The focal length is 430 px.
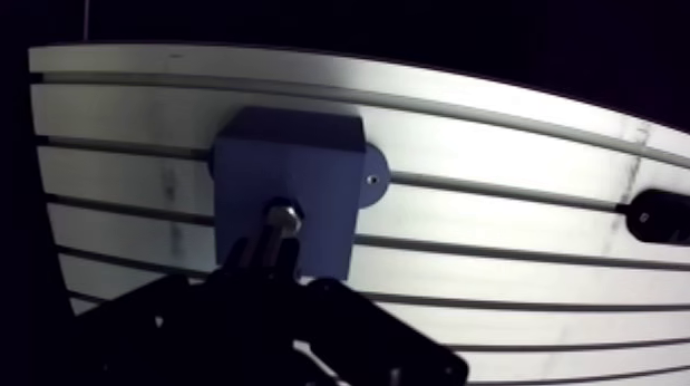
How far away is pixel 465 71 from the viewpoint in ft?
0.837

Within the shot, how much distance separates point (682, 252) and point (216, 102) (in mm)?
420

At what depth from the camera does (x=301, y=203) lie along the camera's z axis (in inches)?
8.44

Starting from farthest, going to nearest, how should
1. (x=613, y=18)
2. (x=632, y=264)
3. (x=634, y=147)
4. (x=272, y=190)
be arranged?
(x=632, y=264), (x=634, y=147), (x=613, y=18), (x=272, y=190)

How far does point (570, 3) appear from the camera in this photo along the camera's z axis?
23.2cm

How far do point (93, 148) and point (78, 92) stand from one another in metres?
0.045

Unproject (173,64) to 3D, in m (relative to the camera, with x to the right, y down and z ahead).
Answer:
(-0.111, -0.084, 0.252)

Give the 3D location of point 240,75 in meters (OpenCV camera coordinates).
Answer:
(-0.066, -0.074, 0.256)

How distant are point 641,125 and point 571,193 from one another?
7.9 cm

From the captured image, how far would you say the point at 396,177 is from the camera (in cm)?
28.9

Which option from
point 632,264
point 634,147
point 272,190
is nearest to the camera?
point 272,190

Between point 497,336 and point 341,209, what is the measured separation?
219 millimetres

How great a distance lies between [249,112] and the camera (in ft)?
0.817

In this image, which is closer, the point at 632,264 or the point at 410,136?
the point at 410,136

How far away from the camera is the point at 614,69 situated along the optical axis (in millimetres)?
248

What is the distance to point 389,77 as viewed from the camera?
25.6cm

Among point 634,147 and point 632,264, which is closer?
point 634,147

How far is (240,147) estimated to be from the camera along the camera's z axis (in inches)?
7.96

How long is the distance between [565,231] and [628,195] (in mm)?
62

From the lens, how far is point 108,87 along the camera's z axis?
25.7cm

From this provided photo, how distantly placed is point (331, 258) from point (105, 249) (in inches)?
8.20

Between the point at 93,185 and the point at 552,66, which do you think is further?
the point at 93,185

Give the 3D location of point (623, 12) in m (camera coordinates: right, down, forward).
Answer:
(0.193, -0.126, 0.231)
